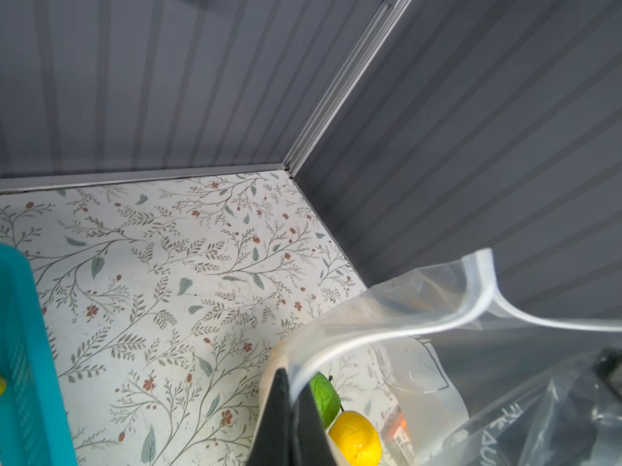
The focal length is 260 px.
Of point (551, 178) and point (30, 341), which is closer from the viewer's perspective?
point (30, 341)

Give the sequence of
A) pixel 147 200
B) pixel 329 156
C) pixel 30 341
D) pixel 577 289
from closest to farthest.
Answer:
1. pixel 30 341
2. pixel 147 200
3. pixel 577 289
4. pixel 329 156

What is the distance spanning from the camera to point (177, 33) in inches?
13.71

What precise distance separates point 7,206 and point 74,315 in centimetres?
17.3

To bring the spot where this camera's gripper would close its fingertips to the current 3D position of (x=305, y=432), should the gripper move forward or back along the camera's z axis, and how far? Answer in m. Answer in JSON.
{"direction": "back", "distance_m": 0.029}

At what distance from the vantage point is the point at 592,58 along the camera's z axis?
0.413 m

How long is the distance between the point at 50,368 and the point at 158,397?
0.464 ft

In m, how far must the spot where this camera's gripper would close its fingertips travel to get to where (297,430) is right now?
0.029

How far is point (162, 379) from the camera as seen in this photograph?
1.035ft

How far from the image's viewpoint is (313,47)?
517 millimetres

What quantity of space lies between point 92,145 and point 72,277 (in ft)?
0.674

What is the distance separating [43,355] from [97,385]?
11.1 centimetres

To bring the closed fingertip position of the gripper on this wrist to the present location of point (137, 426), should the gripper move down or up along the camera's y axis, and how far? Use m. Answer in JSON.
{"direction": "down", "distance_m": 0.154}

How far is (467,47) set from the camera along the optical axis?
1.626 feet

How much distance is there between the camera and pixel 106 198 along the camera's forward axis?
39.7 cm

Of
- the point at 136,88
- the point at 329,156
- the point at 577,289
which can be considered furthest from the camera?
the point at 329,156

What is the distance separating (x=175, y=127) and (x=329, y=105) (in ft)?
1.247

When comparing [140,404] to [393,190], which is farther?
[393,190]

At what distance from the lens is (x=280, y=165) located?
30.28 inches

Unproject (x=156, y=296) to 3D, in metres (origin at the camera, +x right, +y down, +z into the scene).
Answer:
(-0.227, 0.086, 0.364)

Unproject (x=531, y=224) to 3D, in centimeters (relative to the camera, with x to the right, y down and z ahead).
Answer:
(38.1, -1.4, 49.1)

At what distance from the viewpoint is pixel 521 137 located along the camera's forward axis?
47.5 cm

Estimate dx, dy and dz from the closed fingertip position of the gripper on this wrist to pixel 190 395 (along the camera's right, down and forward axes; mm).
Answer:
(-147, 145, 230)

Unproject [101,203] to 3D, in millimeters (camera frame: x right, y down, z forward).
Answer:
(-335, -45, 389)

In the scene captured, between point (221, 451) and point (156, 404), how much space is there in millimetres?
95

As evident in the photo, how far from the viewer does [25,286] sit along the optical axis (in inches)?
8.22
